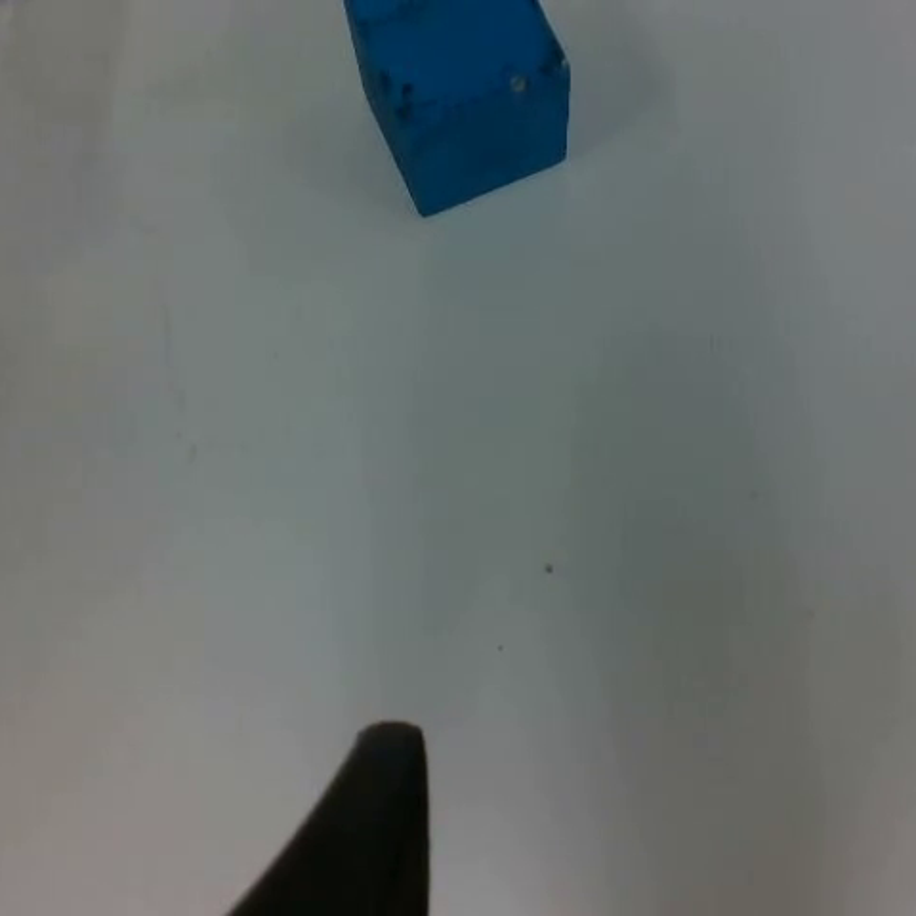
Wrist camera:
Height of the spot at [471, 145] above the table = 3.0 cm
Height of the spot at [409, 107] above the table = 5.0 cm
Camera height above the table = 32.9 cm
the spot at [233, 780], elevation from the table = 0.0 cm
